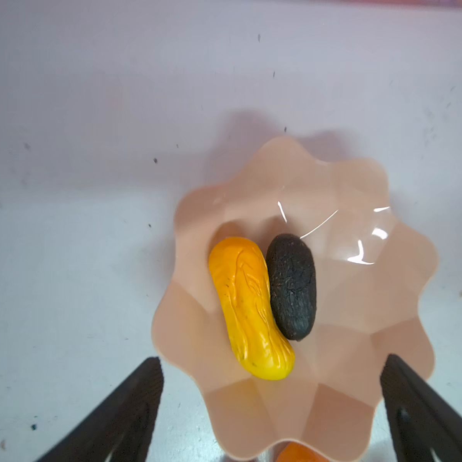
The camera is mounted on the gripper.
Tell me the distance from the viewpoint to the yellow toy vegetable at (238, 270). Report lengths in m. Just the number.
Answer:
0.210
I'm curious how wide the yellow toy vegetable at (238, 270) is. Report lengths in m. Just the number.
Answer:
0.040
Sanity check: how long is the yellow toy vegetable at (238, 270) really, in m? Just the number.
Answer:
0.117
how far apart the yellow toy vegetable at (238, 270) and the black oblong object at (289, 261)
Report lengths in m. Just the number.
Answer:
0.048
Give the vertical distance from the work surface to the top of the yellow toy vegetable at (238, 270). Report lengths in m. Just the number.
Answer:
0.064
